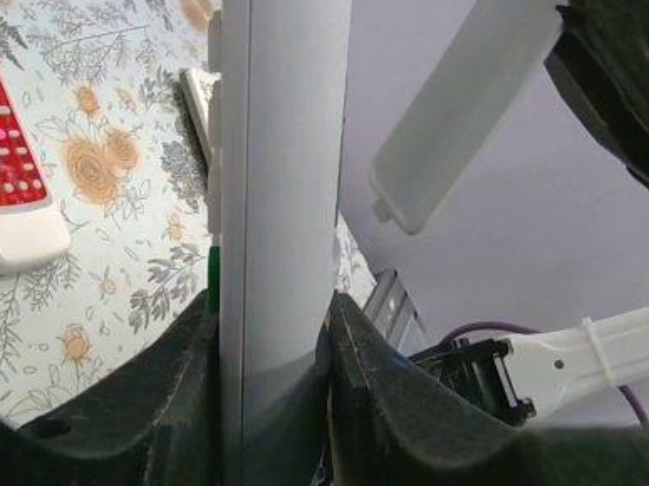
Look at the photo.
Depth check: which is nearer the camera, the spot at x=349, y=485 or the spot at x=505, y=267?
(A) the spot at x=349, y=485 (B) the spot at x=505, y=267
Answer: (A)
Estimate depth: the spot at x=306, y=444.
(A) 11 centimetres (B) 4 centimetres (C) 18 centimetres (D) 7 centimetres
Answer: (A)
If I'm looking through this camera, how far away is the spot at x=636, y=158?
(A) 11 centimetres (B) 16 centimetres
Answer: (B)
What depth would a depth sensor at the camera report for the spot at x=554, y=290?
(A) 36 centimetres (B) 79 centimetres (C) 53 centimetres (D) 24 centimetres
Answer: (B)
Depth reading at the spot at x=376, y=34?
(A) 48 centimetres (B) 74 centimetres (C) 31 centimetres (D) 115 centimetres
Answer: (B)
How far is it from the spot at x=364, y=282 over to the spot at x=554, y=290?
(A) 12 centimetres (B) 23 centimetres
Answer: (B)
Guess how far the spot at x=364, y=282 is from the lens.
(A) 75 centimetres (B) 40 centimetres
Answer: (A)
